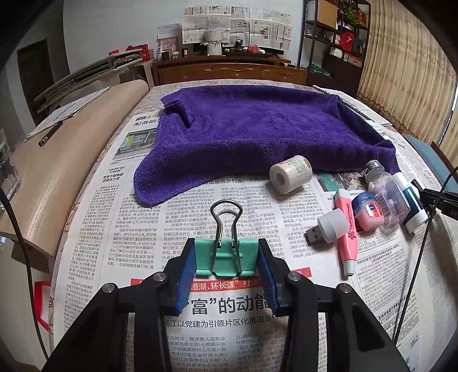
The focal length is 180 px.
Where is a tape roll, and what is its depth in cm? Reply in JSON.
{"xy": [290, 173], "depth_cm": 14.2}
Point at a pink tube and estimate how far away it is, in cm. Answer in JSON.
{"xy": [347, 229], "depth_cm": 11.6}
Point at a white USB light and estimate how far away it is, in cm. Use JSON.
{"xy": [327, 227], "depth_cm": 11.7}
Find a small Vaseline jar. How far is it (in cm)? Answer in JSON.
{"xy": [367, 210], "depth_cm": 12.7}
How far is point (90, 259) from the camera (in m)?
0.115
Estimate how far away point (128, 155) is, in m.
0.205
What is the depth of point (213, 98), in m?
0.283
